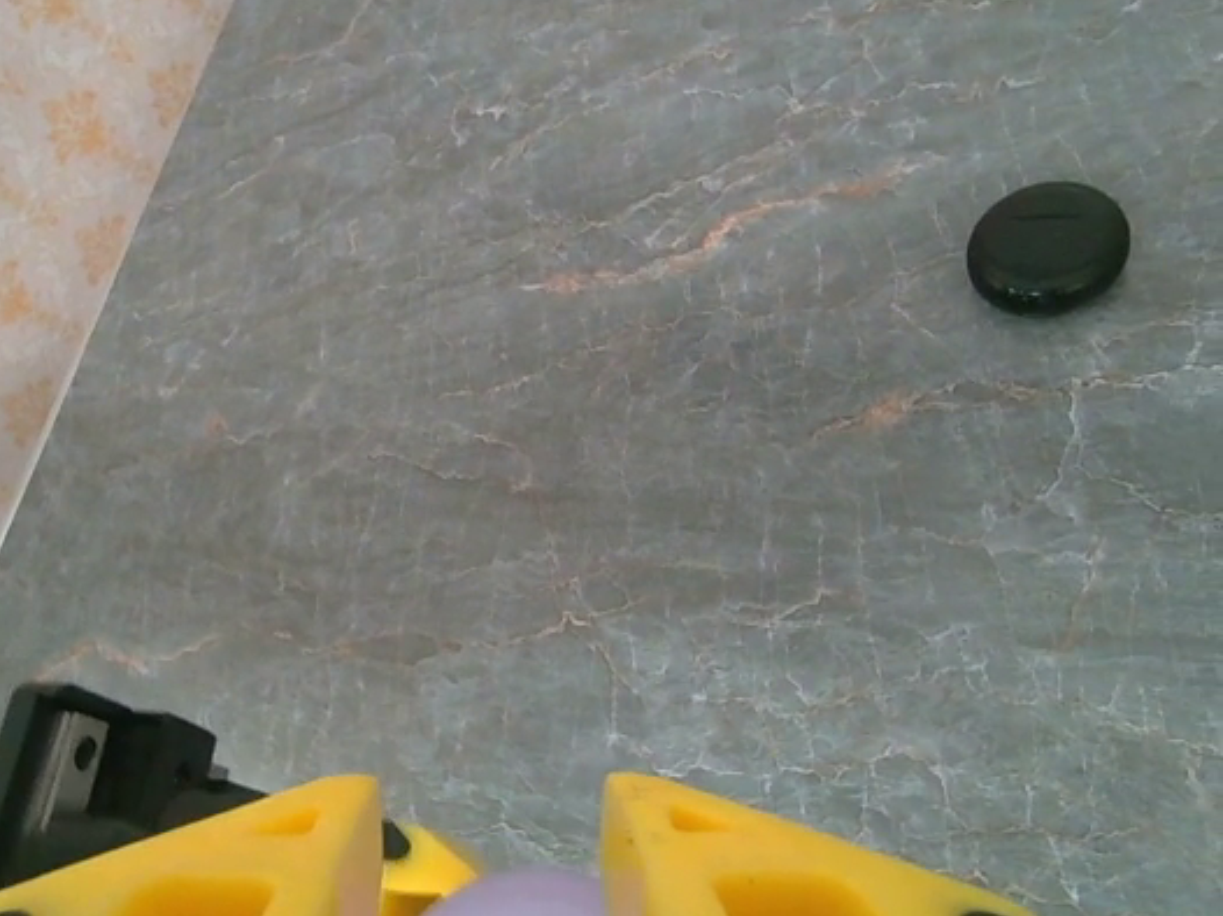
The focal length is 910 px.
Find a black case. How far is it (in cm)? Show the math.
Location: (1049, 247)
Endpoints: (1048, 182), (1048, 315)
Size in the image = 315 - 182 = 133 px
True size ≈ 4.8 cm
Depth = focal length × true size / size in the image = 910 × 4.8 / 133 = 32.8 cm
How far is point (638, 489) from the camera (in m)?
0.391
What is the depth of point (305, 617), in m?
0.472
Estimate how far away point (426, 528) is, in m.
0.445
